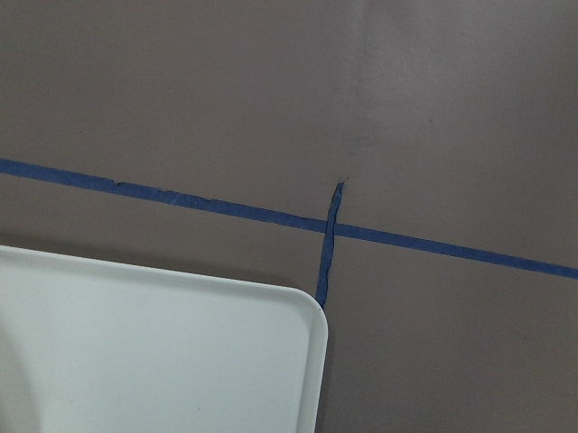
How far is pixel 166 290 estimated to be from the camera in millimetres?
302

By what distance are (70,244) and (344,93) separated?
0.793 feet

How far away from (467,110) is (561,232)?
0.493 feet

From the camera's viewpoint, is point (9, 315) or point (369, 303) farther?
point (369, 303)

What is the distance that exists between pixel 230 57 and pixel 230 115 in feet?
0.155

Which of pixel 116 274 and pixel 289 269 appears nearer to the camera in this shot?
pixel 116 274

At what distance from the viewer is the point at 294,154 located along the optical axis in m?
0.338

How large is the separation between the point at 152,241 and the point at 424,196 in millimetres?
228

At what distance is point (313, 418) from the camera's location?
1.041 ft

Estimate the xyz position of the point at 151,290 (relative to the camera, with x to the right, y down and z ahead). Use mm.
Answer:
(-99, 51, 300)

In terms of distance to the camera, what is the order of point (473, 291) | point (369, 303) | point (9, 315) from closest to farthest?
point (9, 315) → point (369, 303) → point (473, 291)

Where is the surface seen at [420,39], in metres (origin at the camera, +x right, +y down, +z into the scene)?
(0.118, -0.162, 0.377)

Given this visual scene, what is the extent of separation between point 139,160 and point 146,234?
0.181ft

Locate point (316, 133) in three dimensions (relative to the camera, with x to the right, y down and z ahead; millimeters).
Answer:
(22, -70, 344)

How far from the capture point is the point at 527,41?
409mm

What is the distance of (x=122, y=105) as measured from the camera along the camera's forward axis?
0.306 meters

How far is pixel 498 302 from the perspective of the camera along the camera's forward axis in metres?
0.378

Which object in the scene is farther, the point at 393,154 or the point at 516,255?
the point at 516,255

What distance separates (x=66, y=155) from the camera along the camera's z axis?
29.4 centimetres

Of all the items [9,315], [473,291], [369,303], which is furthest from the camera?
[473,291]

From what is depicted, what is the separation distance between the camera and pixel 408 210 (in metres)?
0.361

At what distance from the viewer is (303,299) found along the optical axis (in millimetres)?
321

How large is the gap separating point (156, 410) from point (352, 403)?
15.0 centimetres
